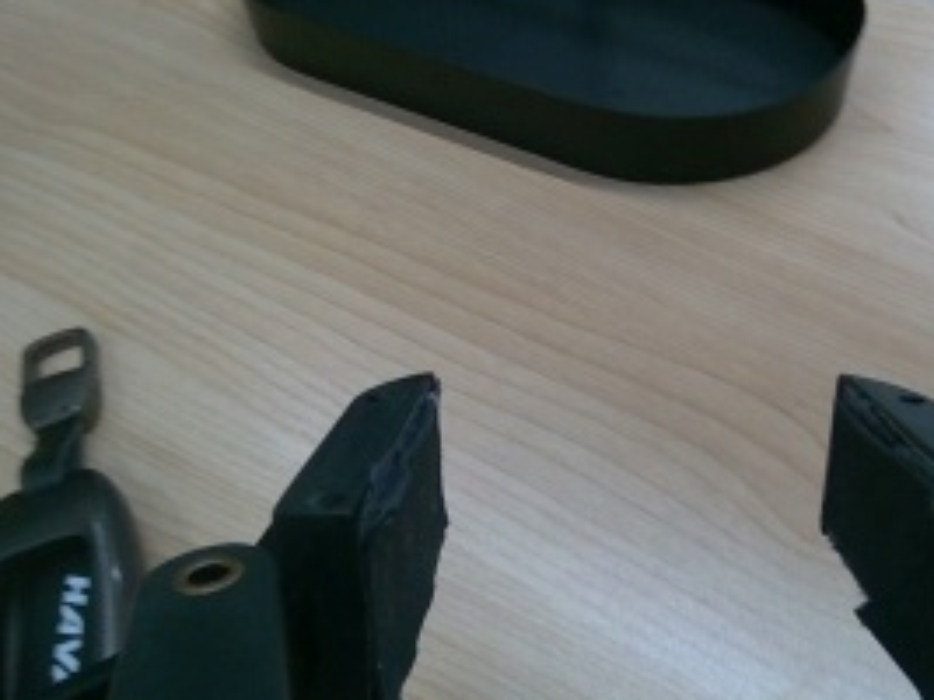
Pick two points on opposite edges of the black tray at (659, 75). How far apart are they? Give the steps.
Real span: about 22.2 cm
Edges: (313, 75), (844, 75)
Span in pixels = 844 - 313 = 531 px
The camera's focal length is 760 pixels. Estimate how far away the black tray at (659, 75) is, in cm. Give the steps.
Depth = focal length * real span / span in pixels = 760 * 22.2 / 531 = 31.8 cm
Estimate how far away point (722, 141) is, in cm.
27.1
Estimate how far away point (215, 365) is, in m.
0.243
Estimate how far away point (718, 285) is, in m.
0.255
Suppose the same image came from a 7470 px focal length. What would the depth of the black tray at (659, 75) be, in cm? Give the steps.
Depth = focal length * real span / span in pixels = 7470 * 22.2 / 531 = 312.3 cm
